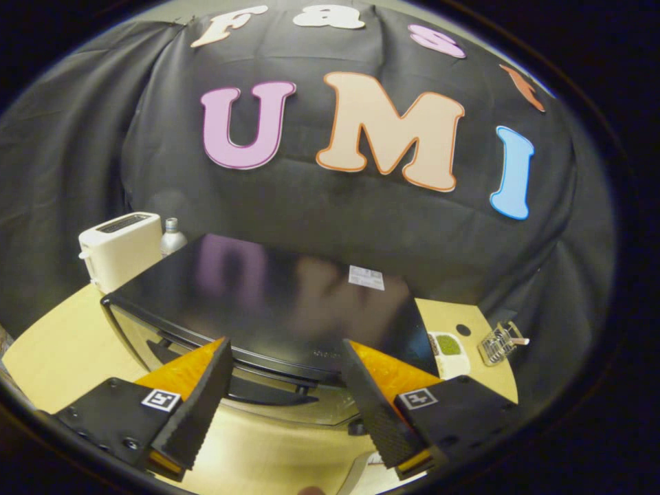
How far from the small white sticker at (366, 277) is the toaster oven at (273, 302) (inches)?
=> 5.1 in
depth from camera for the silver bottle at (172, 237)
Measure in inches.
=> 13.8 in
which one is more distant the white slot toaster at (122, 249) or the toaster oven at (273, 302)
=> the white slot toaster
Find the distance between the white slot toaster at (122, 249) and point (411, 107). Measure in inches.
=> 29.2 in
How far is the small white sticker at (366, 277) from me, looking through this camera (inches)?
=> 11.1 in
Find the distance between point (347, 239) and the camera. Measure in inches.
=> 23.1 in
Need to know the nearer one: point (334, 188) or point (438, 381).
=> point (438, 381)
